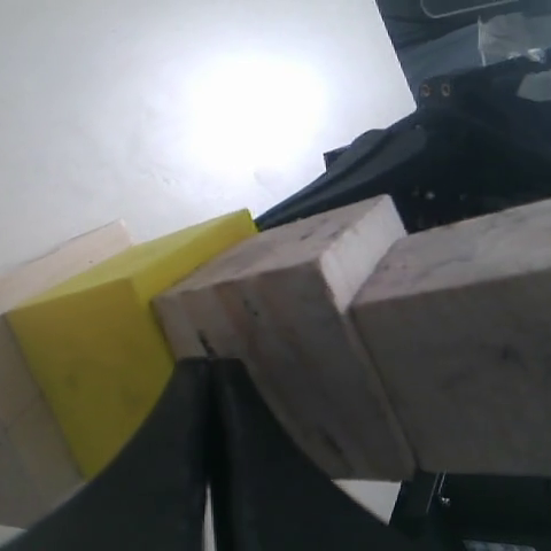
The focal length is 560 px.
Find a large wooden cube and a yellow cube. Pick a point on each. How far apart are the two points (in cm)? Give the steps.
Large wooden cube: pixel (467, 309), depth ≈ 10.0 cm
Yellow cube: pixel (90, 335), depth ≈ 15.8 cm
Gap in the image plane ≈ 8.0 cm
Depth gap = 15.8 - 10.0 = 5.8 cm
Total distance = sqrt(gap in the image plane^2 + depth gap^2) = sqrt(8.0^2 + 5.8^2) = 9.9 cm
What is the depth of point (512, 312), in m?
0.095
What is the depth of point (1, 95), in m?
0.285
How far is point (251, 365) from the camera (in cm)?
13.1
